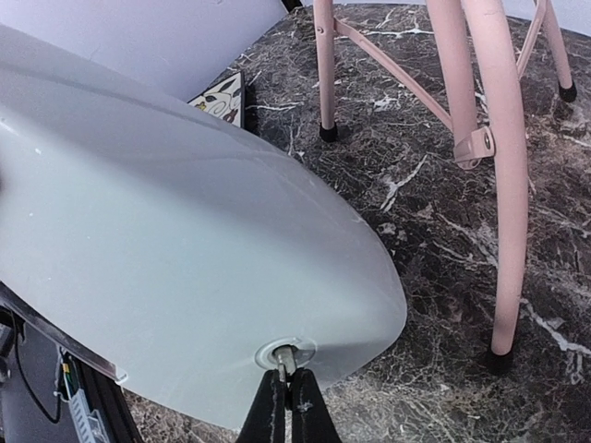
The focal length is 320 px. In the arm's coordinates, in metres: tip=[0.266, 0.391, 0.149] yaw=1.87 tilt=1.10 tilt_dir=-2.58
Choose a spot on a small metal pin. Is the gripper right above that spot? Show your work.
Small metal pin: pixel (284, 355)
Where the gripper would land: (288, 382)
Offset right in the image: about 0.002 m
Offset up in the image: about 0.008 m
Image right, in the arm's axes = (cos(yaw), sin(yaw)) = (cos(1.87), sin(1.87)) = (-0.295, 0.956)
Image up, in the arm's axes = (-sin(yaw), cos(yaw)) = (-0.956, -0.295)
Move = offset right * image right + offset up * image up = 0.002 * (-0.295, 0.956) + 0.008 * (-0.956, -0.295) = (-0.008, 0.000) m
New position = tip + move = (0.266, 0.391) + (-0.008, 0.000) = (0.258, 0.391) m
Distance to move = sqrt((-0.008)^2 + 0.000^2) = 0.008 m
Lined up (within 0.02 m)? 0.008 < 0.02, so yes
